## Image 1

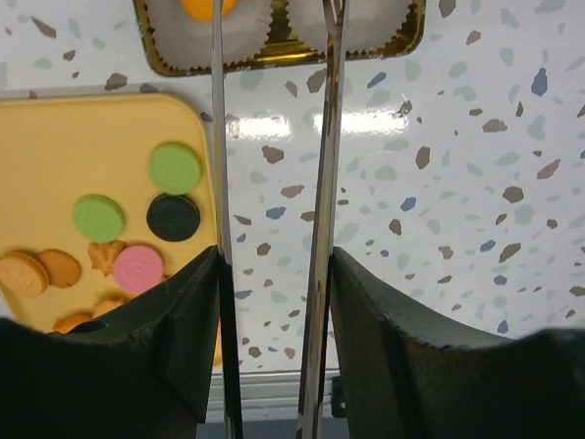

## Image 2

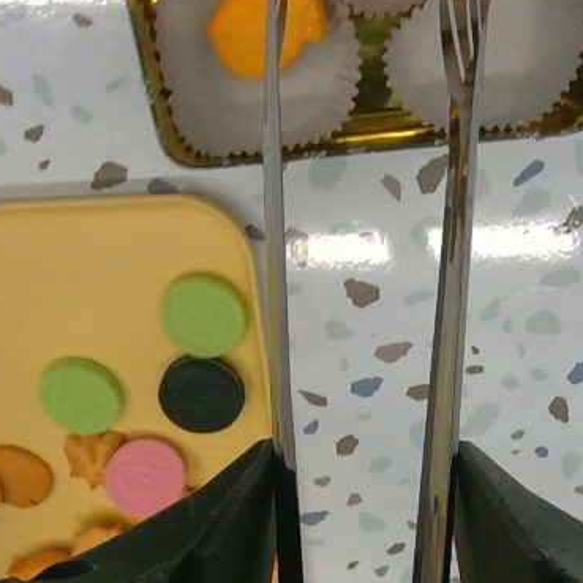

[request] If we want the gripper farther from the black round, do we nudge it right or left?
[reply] Right
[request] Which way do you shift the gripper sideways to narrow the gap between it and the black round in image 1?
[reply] Left
